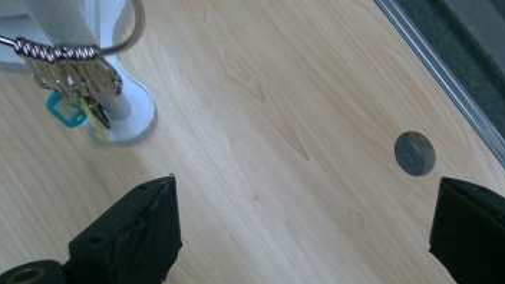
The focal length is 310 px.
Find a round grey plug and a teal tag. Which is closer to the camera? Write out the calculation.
Round grey plug: pixel (415, 152), depth ~ 33.5 cm
Teal tag: pixel (59, 111), depth ~ 20.1 cm
Depths: 20.1 < 33.5
Closer to the camera: teal tag
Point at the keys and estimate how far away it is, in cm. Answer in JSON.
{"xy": [75, 79], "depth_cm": 17.9}
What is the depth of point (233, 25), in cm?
31.0
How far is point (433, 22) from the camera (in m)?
1.166
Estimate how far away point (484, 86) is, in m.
1.157
